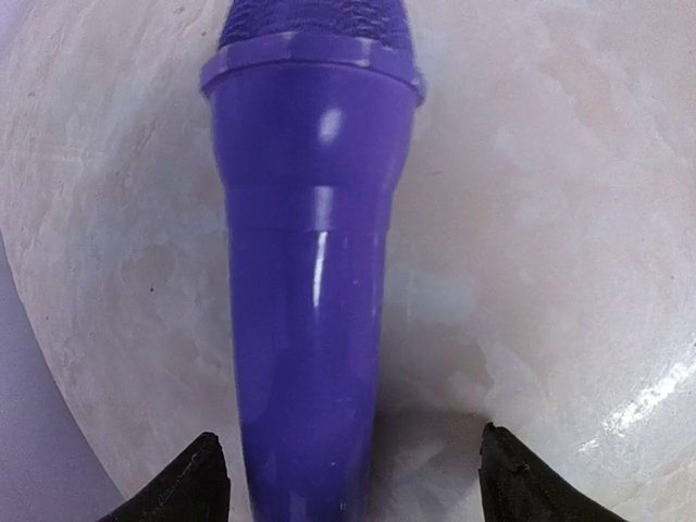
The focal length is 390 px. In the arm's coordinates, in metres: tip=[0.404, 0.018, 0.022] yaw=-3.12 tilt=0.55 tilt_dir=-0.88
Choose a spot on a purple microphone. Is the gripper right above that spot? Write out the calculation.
Purple microphone: at (312, 84)
Where the gripper would land: (353, 451)
Offset right in the picture: about 0.005 m (measured in the arm's xy plane; from this camera angle, the point appears left of the landing spot)
Offset up in the picture: about 0.083 m
Picture right, in the arm's axes = (cos(yaw), sin(yaw)) = (cos(-3.12), sin(-3.12)) = (-1.000, -0.022)
Picture up, in the arm's axes = (-sin(yaw), cos(yaw)) = (0.022, -1.000)
Move = offset right * picture right + offset up * picture up = 0.005 * (-1.000, -0.022) + 0.083 * (0.022, -1.000) = (-0.003, -0.083) m
New position = tip + move = (0.404, 0.018) + (-0.003, -0.083) = (0.401, -0.065) m
Distance to move = sqrt((-0.003)^2 + (-0.083)^2) = 0.083 m
Lined up (within 0.02 m)? 0.083 >= 0.02, so no
